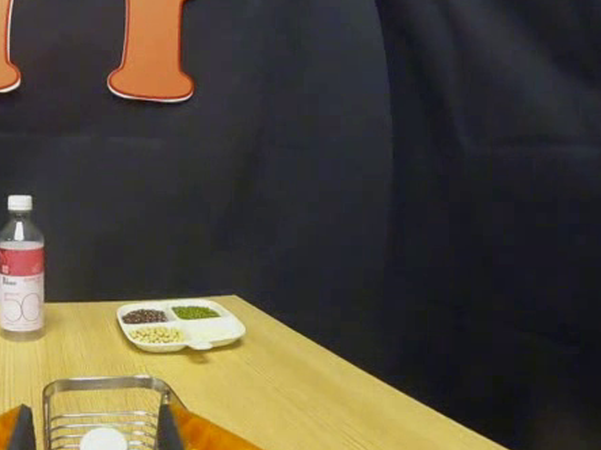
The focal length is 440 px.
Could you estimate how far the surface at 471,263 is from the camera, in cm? 77.9 cm
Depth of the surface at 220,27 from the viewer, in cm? 73.8 cm
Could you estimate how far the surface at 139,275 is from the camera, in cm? 70.1 cm
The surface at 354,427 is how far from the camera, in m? 0.332 m
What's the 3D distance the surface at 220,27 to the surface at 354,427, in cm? 73.8 cm
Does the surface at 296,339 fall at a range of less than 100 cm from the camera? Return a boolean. true
